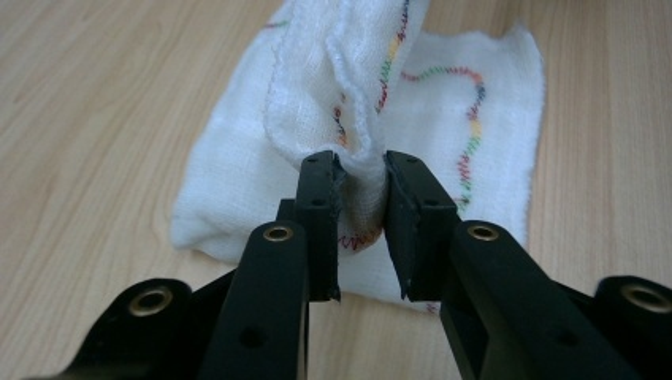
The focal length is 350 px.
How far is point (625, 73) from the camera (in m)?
0.17
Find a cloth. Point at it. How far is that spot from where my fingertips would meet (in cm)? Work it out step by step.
Where the fingertips would meet: at (351, 175), depth: about 10.8 cm
Cloth: at (354, 84), depth: about 9.7 cm
Forward = object depth - fingertip depth = 9.7 - 10.8 = -1.1 cm
Right of the fingertips: about 0.0 cm
Down from the fingertips: about -2.5 cm
Distance = sqrt(forward^2 + right^2 + down^2) = sqrt((-1.1)^2 + 0.0^2 + (-2.5)^2) = 2.7 cm
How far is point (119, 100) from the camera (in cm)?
20.6
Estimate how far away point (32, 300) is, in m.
0.16
